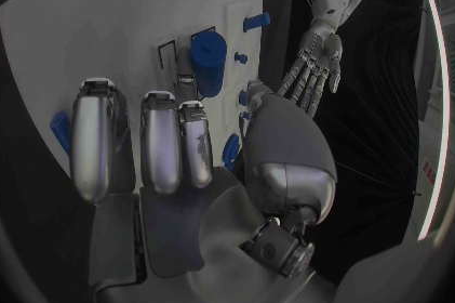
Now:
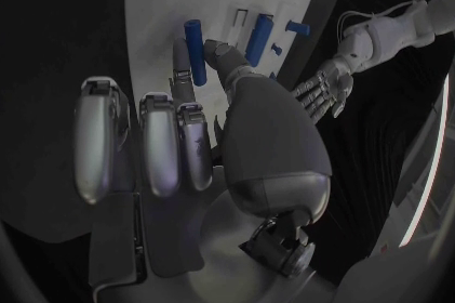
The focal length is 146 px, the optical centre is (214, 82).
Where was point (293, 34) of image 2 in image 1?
[256, 30]
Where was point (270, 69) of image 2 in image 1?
[244, 81]
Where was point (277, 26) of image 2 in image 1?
[232, 33]
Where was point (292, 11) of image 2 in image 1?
[244, 7]
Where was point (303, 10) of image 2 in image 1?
out of view
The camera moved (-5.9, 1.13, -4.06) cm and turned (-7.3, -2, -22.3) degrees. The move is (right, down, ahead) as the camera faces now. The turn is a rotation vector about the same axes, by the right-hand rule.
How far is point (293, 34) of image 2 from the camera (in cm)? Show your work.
Match in image 1: (256, 30)
Lens distortion: too large to triangulate
Depth: about 34.1 cm
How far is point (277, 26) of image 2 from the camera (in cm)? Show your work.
Match in image 1: (232, 33)
Lens distortion: too large to triangulate
Depth: about 25.7 cm
